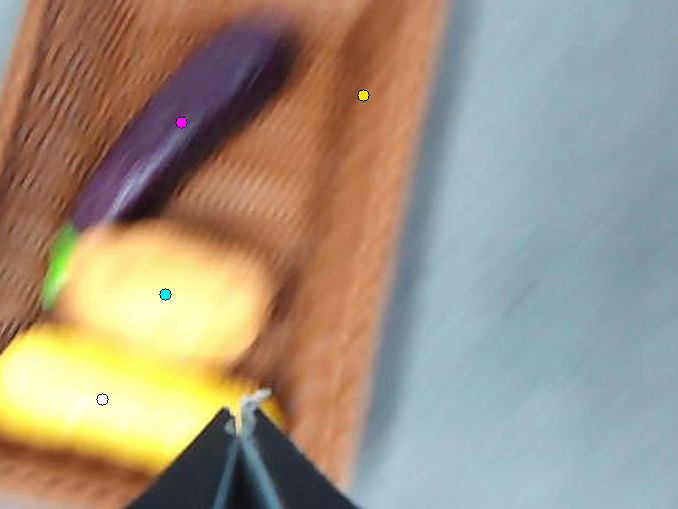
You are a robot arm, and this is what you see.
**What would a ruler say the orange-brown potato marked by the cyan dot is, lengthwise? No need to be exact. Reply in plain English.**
around 9 centimetres

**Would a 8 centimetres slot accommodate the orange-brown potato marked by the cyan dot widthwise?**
yes

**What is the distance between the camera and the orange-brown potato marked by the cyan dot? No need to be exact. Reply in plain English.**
Somewhere near 30 centimetres.

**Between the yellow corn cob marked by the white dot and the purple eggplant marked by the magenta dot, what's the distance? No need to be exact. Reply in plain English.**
13 centimetres or so.

